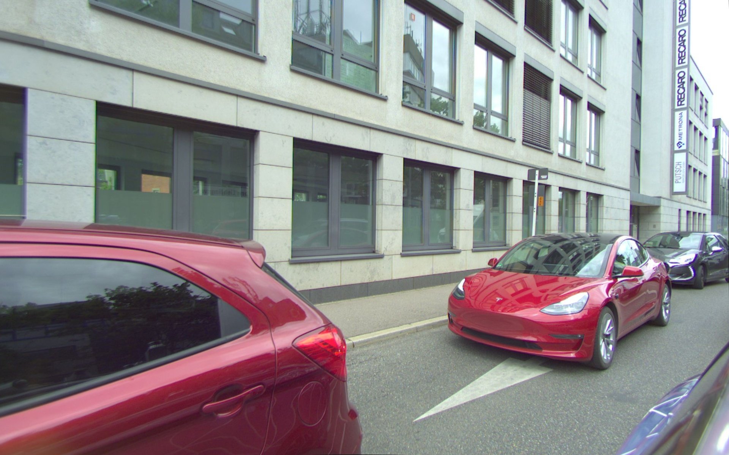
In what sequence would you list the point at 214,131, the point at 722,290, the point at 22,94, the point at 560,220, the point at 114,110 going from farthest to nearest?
the point at 560,220 > the point at 722,290 > the point at 214,131 > the point at 114,110 > the point at 22,94

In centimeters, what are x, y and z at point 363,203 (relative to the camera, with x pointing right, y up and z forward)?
(7, 38, 759)

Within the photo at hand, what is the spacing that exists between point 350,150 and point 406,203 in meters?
1.85

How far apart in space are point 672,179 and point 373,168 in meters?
26.5

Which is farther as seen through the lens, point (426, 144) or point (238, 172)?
point (426, 144)

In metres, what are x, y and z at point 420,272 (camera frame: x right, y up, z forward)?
(1.35, -1.05, 8.36)

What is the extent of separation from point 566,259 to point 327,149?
4396 mm

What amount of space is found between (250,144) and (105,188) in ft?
6.90

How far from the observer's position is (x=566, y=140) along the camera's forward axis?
14.0 metres

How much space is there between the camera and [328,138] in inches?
266

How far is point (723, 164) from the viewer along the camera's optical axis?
41585 millimetres

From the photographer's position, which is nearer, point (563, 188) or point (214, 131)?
point (214, 131)

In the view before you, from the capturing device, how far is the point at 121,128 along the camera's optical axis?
6.69 metres

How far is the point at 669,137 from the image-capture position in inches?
949

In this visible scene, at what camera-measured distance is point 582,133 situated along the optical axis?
1474 cm

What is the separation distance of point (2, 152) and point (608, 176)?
63.5ft

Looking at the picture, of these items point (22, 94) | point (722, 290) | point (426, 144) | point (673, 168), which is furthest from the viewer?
point (673, 168)

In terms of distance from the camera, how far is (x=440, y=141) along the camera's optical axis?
8.77 metres

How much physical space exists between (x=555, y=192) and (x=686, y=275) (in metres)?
4.43

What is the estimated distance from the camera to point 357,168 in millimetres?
11272

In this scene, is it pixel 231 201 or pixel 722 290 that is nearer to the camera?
pixel 231 201

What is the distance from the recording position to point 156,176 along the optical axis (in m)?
5.15

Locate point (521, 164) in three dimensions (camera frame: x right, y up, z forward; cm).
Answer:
(488, 171, 1139)
